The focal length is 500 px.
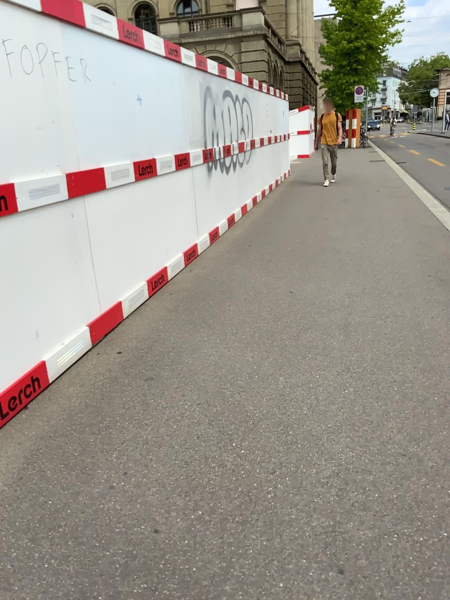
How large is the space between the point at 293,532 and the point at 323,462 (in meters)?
0.42

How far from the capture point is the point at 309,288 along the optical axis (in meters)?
4.29

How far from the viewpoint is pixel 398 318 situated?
3.61 metres

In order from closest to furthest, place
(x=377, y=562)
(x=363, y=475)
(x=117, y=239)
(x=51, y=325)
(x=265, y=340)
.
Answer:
(x=377, y=562)
(x=363, y=475)
(x=51, y=325)
(x=265, y=340)
(x=117, y=239)

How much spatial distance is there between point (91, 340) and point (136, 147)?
64.3 inches

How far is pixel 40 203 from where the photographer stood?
2729 mm

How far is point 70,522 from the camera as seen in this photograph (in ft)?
5.98

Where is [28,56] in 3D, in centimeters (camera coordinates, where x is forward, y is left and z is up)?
(261, 104, 127)

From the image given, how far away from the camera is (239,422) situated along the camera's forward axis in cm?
241

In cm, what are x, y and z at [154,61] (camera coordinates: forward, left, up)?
(430, 62, 205)

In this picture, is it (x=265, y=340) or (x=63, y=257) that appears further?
(x=265, y=340)

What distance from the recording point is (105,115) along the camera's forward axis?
3.46 metres

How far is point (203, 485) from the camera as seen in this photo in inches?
78.5

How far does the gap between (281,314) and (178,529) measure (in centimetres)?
218

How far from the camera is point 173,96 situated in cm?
474

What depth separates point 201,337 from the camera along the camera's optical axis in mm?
3398

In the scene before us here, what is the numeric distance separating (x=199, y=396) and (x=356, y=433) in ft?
2.73

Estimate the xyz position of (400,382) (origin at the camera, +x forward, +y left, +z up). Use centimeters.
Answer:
(274, -96, -46)

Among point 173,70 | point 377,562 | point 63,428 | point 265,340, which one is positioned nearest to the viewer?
point 377,562

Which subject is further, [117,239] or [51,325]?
[117,239]

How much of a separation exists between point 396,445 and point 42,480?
152cm

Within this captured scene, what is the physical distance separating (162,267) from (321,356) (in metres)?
2.00

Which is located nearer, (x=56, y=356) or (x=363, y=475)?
(x=363, y=475)
